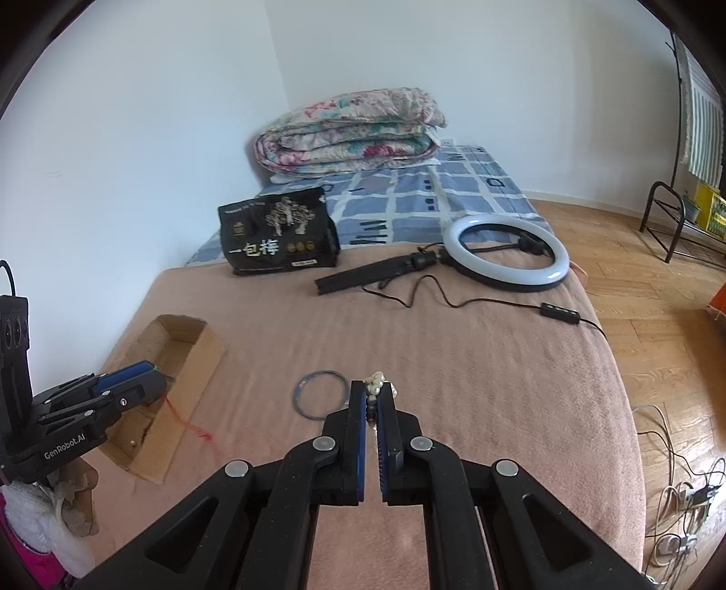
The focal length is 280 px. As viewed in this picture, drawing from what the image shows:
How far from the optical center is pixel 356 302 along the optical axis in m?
0.444

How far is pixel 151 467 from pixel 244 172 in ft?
3.549

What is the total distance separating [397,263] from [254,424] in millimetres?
330

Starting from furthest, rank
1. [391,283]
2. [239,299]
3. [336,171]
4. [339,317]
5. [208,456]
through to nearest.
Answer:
1. [336,171]
2. [239,299]
3. [391,283]
4. [339,317]
5. [208,456]

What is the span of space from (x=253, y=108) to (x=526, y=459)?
4.709 feet

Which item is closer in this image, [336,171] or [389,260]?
[389,260]

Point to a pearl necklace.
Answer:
[375, 380]

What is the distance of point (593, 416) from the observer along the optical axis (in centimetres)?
23.5

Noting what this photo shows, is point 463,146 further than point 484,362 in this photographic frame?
Yes

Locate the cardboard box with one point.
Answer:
(200, 363)

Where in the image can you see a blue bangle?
(320, 398)

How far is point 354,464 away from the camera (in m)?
0.073

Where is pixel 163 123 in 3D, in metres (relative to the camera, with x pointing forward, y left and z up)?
(0.515, 0.598, 0.571)

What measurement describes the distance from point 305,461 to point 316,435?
0.813 feet

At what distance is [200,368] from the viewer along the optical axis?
13.79 inches

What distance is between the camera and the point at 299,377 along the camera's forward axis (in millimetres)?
357

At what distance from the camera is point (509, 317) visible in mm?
369

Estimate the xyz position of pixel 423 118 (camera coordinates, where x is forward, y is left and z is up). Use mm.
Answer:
(777, -204, 682)

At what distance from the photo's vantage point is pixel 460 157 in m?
1.024

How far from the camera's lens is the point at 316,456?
0.240 feet
